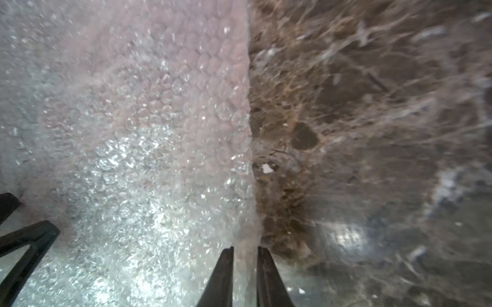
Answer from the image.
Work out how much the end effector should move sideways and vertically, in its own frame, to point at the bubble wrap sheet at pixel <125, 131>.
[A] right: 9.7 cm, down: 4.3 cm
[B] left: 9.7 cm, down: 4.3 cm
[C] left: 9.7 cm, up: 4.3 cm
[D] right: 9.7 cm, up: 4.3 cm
C
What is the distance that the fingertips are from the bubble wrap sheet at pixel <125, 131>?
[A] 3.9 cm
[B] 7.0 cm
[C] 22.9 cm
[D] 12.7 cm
D
